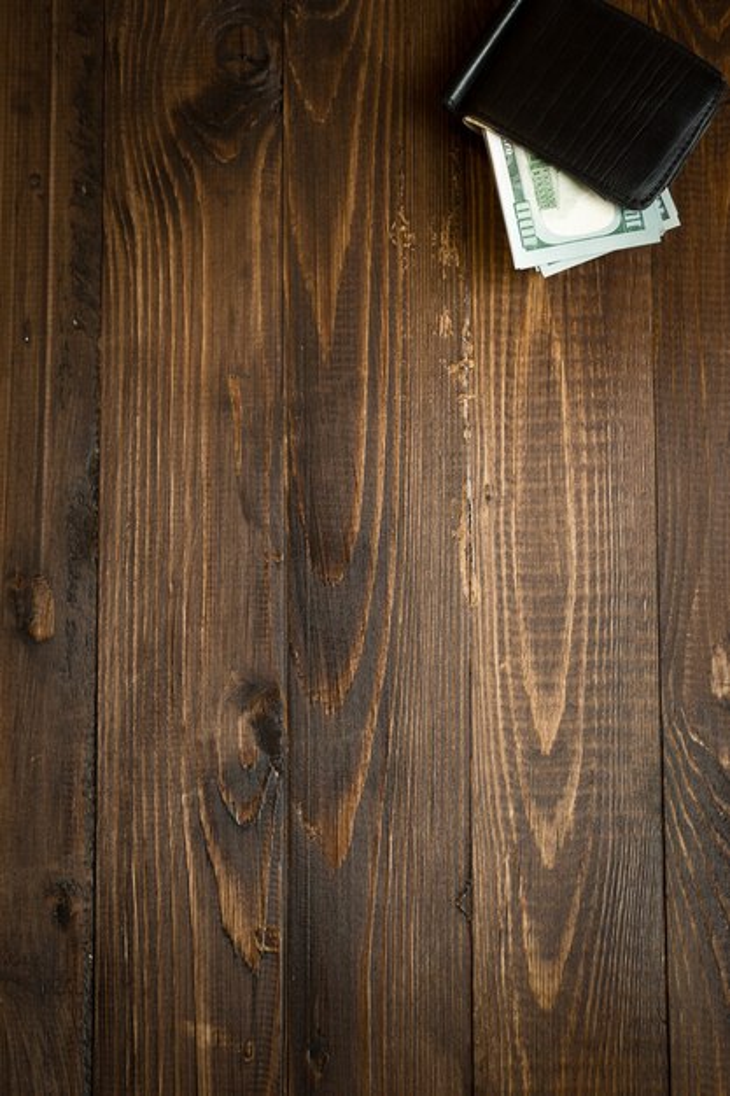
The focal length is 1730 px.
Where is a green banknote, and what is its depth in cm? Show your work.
Position in the image: (564, 212)
Edge pixels: (498, 188), (657, 242)
Size in pixels = sqrt((657 - 498)^2 + (242 - 188)^2) = 168 px
True size ≈ 8.7 cm
Depth = focal length * true size / size in pixels = 1730 * 8.7 / 168 = 89.6 cm
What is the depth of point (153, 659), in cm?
90.8
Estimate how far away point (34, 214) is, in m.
0.926
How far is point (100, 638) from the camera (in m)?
0.910
